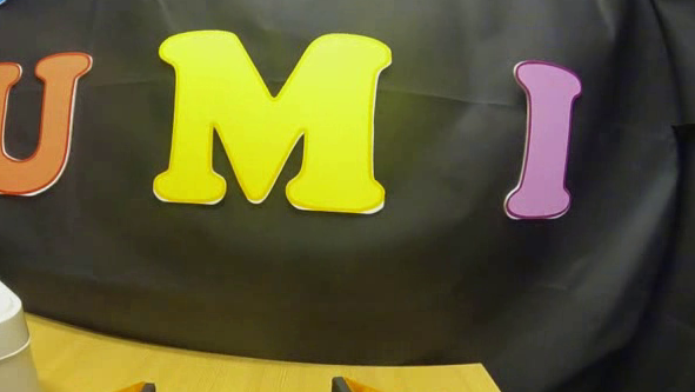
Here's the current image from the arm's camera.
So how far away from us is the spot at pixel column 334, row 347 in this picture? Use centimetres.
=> 63.2 cm
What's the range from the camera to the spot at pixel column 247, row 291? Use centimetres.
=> 59.3 cm
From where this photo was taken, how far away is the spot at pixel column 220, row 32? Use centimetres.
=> 54.9 cm
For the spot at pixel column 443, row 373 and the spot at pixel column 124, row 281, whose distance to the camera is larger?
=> the spot at pixel column 443, row 373
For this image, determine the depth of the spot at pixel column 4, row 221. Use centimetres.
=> 50.3 cm
